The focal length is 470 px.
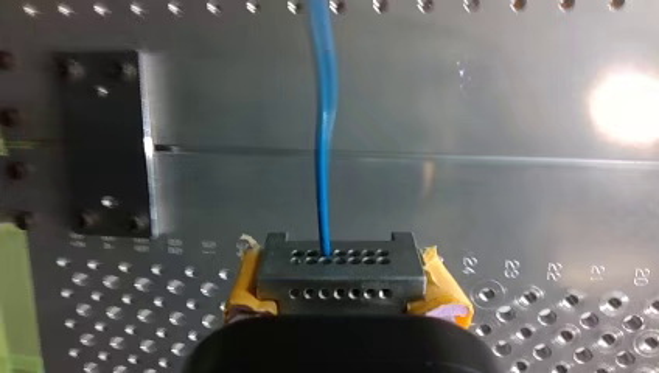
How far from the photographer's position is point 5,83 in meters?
0.26

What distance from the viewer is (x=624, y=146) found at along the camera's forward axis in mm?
213

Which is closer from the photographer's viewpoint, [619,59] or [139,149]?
[619,59]

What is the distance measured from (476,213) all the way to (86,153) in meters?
0.21

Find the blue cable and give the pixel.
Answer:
(324, 76)

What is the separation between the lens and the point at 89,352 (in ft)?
0.95

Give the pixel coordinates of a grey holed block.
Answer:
(342,263)

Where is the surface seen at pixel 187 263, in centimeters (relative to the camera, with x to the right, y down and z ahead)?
(-8.1, 3.6, 26.3)

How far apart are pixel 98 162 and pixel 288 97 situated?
110mm

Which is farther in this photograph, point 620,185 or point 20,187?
point 20,187

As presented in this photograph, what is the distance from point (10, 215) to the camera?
273mm

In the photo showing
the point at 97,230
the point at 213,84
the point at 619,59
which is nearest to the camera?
the point at 619,59

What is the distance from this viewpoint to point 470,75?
21.6cm

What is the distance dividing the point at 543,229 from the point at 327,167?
10.9cm

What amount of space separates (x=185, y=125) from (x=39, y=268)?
13.1 centimetres

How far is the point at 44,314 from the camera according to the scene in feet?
0.94

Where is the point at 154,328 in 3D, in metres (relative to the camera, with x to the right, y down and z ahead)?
(-0.105, 0.076, 0.278)

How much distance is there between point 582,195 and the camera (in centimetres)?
22.0

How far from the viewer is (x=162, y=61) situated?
0.781ft
